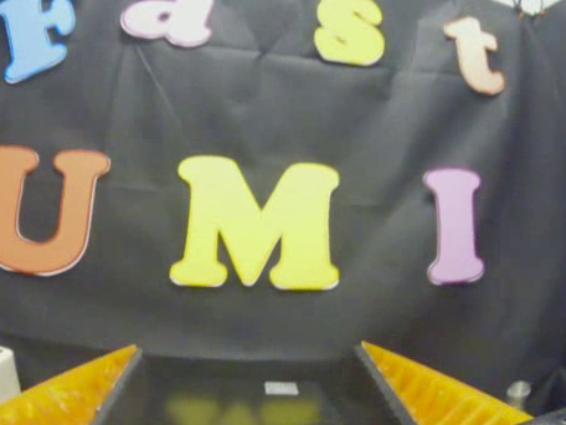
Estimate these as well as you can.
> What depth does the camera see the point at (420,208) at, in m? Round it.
0.88 m
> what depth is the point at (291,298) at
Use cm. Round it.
80 cm
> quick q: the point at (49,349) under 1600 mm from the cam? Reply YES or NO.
YES
